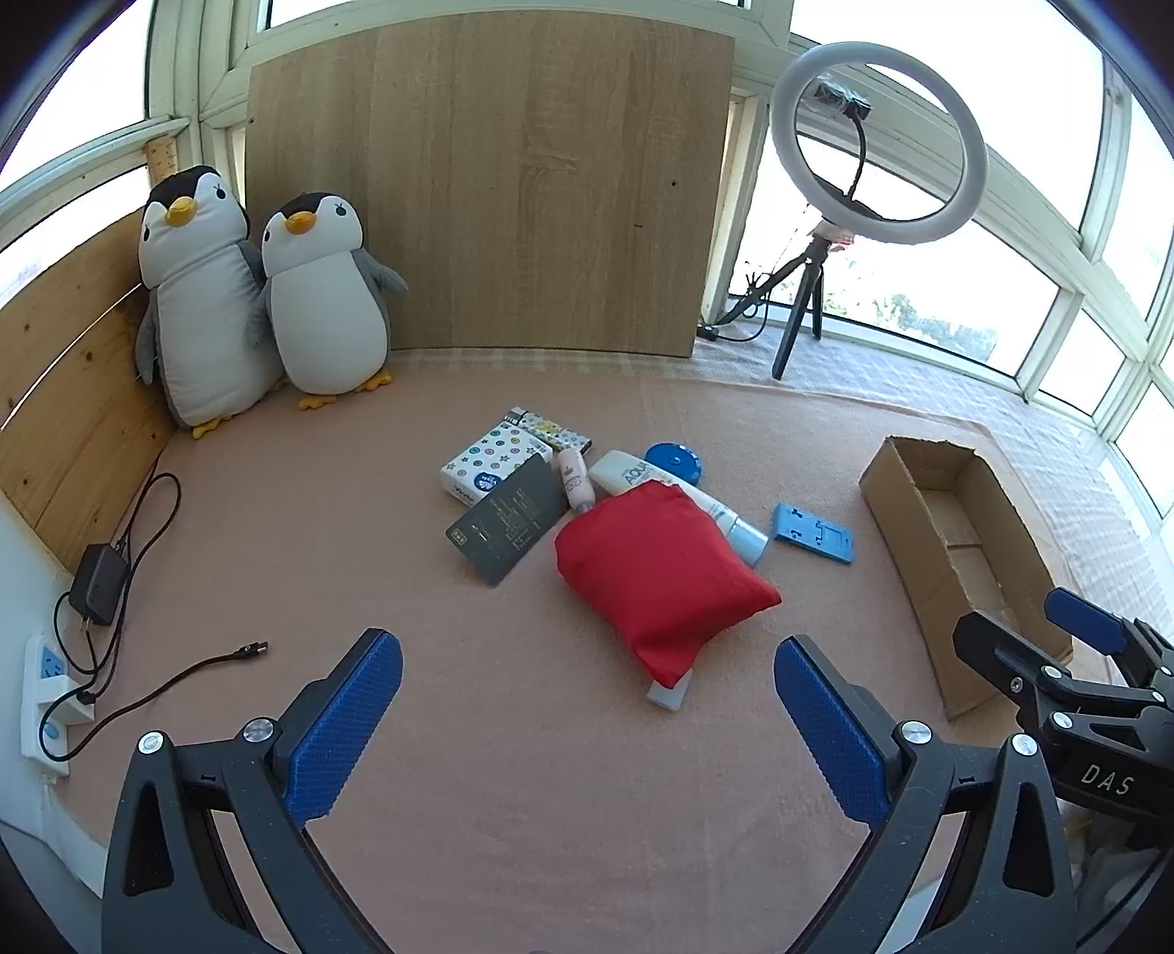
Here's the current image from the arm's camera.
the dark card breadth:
0.050 metres
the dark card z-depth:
0.312 metres
